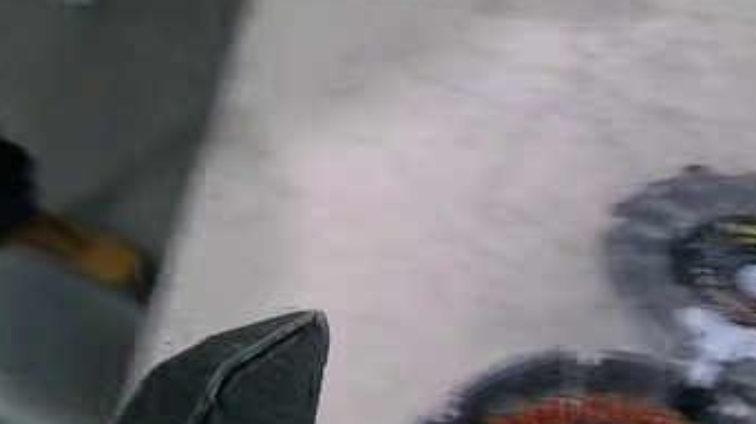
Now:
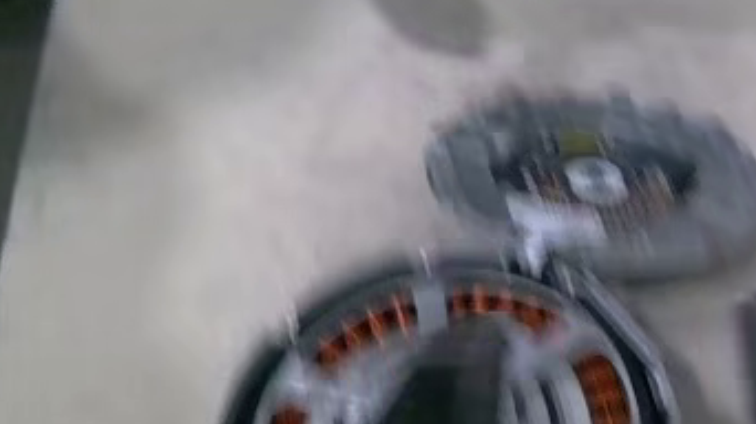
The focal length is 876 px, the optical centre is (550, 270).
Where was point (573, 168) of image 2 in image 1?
[754, 272]
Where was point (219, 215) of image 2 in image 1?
[386, 243]
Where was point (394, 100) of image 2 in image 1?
[575, 147]
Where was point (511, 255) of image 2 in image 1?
[680, 375]
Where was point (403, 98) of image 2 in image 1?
[584, 146]
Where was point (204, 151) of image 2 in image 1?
[379, 169]
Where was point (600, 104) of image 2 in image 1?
out of view
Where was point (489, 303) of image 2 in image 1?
out of view
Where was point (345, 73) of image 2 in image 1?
[530, 107]
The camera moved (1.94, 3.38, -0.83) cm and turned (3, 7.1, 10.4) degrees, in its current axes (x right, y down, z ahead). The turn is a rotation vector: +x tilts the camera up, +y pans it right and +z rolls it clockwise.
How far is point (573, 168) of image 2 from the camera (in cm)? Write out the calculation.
In image 1: (754, 272)
Lens distortion: small
With the camera's turn undone = (754, 272) rotated by (-3, -7.1, -10.4) degrees = (644, 291)
Disparity in y = 291 - 168 = 123 px
Pixels from centre = 291 - 270 = 21 px
Depth = (focal length · move down - pixels from centre · move ahead) / disparity = (876 · 3.38 - 21 · (-0.83)) / 123 = (2960.88 - (-17.43)) / 123 = 2978.31 / 123 = 24.2 cm
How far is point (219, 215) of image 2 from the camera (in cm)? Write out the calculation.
In image 1: (386, 243)
Lens distortion: small
With the camera's turn undone = (386, 243) rotated by (-3, -7.1, -10.4) degrees = (273, 330)
Disparity in y = 330 - 215 = 115 px
Pixels from centre = 330 - 270 = 60 px
Depth = (focal length · move down - pixels from centre · move ahead) / disparity = (876 · 3.38 - 60 · (-0.83)) / 115 = (2960.88 - (-49.8)) / 115 = 3010.68 / 115 = 26.2 cm
